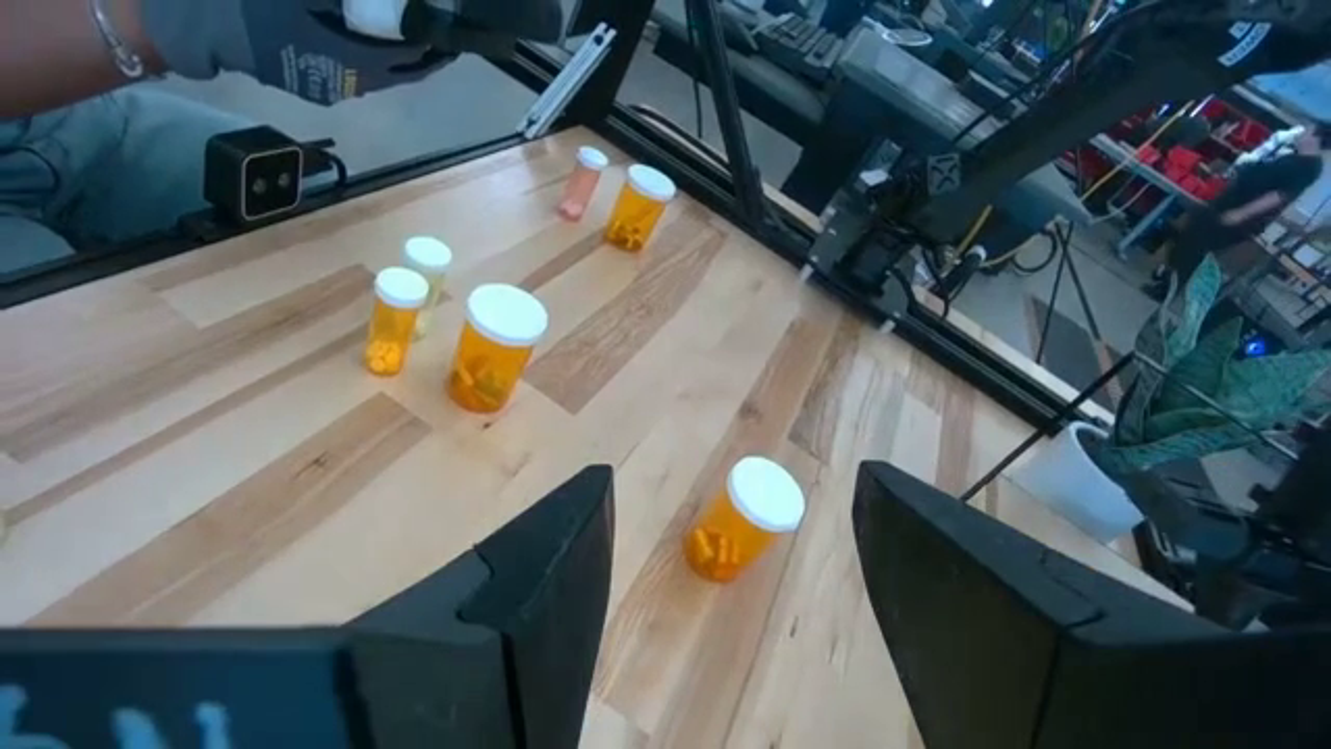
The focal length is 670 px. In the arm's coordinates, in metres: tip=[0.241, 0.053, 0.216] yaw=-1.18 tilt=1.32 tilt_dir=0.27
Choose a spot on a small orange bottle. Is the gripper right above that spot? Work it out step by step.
Small orange bottle: pixel (755, 510)
Where the gripper would land: below the image
Offset right in the image ≈ 0.110 m
Offset up in the image ≈ 0.167 m
Image right, in the arm's axes = (cos(yaw), sin(yaw)) = (cos(-1.18), sin(-1.18)) = (0.381, -0.925)
Image up, in the arm's axes = (-sin(yaw), cos(yaw)) = (0.925, 0.381)
Move = offset right × image right + offset up × image up = 0.110 × (0.381, -0.925) + 0.167 × (0.925, 0.381) = (0.196, -0.038) m
Target = tip + move = (0.241, 0.053) + (0.196, -0.038) = (0.437, 0.015) m
Distance to move = √(0.196² + (-0.038)²) = 0.200 m
Lined up (within 0.02 m)? 0.200 ≥ 0.02, so no
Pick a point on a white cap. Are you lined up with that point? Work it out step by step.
White cap: pixel (506, 313)
Where the gripper would land: below the image
Offset right in the image ≈ -0.045 m
Offset up in the image ≈ 0.242 m
Image right, in the arm's axes = (cos(yaw), sin(yaw)) = (cos(-1.18), sin(-1.18)) = (0.381, -0.925)
Image up, in the arm's axes = (-sin(yaw), cos(yaw)) = (0.925, 0.381)
Move = offset right × image right + offset up × image up = -0.045 × (0.381, -0.925) + 0.242 × (0.925, 0.381) = (0.207, 0.134) m
Target = tip + move = (0.241, 0.053) + (0.207, 0.134) = (0.448, 0.187) m
Distance to move = √(0.207² + 0.134²) = 0.247 m
Lined up (within 0.02 m)? 0.247 ≥ 0.02, so no
